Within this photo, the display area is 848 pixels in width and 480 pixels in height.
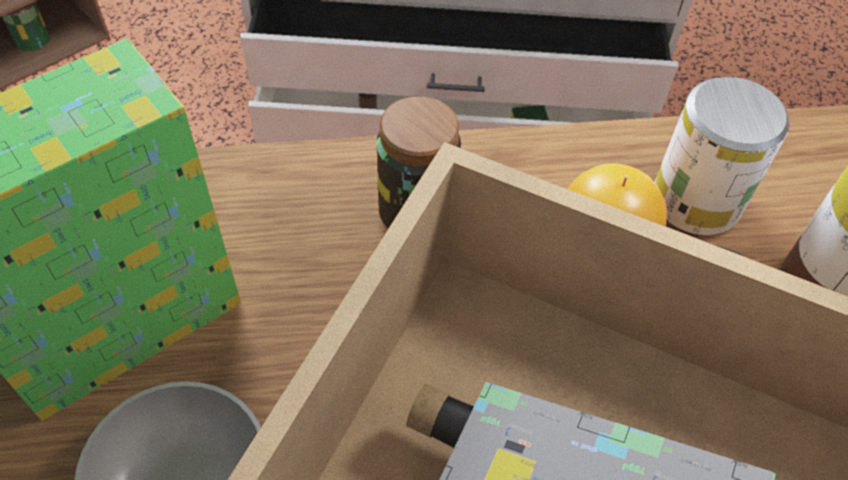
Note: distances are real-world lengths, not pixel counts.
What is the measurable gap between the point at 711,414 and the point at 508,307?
0.529 feet

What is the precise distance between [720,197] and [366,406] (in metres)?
0.307

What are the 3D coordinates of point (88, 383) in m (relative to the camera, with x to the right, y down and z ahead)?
(-0.231, 0.099, 0.577)

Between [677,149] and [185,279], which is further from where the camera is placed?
[677,149]

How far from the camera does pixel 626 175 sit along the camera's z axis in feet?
1.984

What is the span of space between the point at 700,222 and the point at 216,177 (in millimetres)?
395

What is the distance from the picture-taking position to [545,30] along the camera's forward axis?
5.483ft

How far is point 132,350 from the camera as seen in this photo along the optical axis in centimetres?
58.3

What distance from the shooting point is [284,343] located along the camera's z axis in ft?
2.009

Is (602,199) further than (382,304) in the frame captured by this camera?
Yes

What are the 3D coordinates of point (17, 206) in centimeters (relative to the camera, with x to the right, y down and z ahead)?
(-21.0, -1.7, 43.3)

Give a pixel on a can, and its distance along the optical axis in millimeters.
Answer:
(720, 154), 600 millimeters

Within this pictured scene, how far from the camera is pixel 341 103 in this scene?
70.41 inches

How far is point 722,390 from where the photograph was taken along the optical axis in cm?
59.7

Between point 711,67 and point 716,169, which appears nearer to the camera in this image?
point 716,169

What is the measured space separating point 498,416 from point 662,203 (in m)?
0.220

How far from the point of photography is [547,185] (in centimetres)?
55.0

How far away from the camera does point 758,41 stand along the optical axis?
196.6cm
